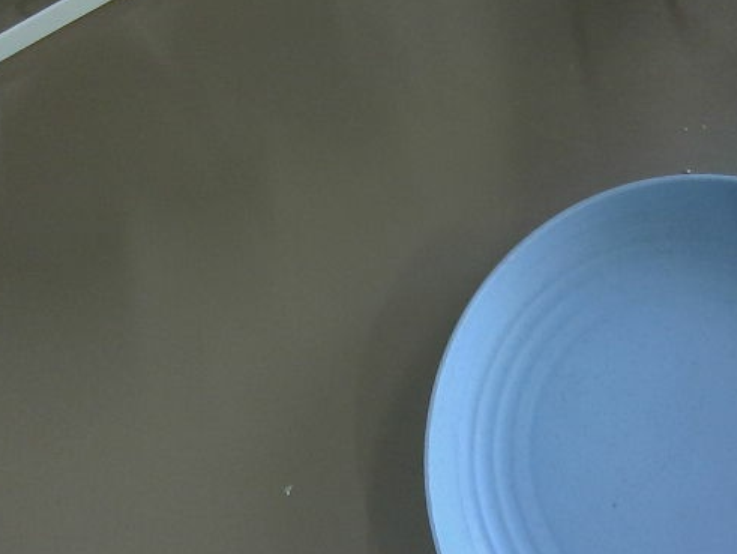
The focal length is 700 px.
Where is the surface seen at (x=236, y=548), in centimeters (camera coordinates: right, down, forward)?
(-4.8, 9.8, 25.3)

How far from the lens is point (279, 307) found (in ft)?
0.87

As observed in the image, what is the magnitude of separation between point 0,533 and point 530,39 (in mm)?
273

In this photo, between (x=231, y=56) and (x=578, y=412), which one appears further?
(x=231, y=56)

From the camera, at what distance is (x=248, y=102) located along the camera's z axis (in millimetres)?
278

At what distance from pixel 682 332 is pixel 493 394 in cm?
7.9

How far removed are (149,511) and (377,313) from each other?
0.360 ft

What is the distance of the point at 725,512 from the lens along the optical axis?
248mm

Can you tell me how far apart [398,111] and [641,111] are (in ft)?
0.32

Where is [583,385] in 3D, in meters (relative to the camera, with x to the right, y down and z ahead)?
(0.081, 0.041, 0.259)

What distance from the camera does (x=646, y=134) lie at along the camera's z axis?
273mm

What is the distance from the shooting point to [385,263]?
0.878 feet

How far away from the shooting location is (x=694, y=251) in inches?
10.26

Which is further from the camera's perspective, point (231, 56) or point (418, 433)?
point (231, 56)

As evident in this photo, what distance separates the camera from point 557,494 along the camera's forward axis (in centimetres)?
25.1

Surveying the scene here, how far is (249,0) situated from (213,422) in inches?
6.54

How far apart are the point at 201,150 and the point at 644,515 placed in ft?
0.71

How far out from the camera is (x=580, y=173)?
272 mm

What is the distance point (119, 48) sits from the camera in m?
0.28

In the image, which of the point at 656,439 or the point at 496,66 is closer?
the point at 656,439

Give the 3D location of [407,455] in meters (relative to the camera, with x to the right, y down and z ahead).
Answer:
(0.015, 0.067, 0.259)
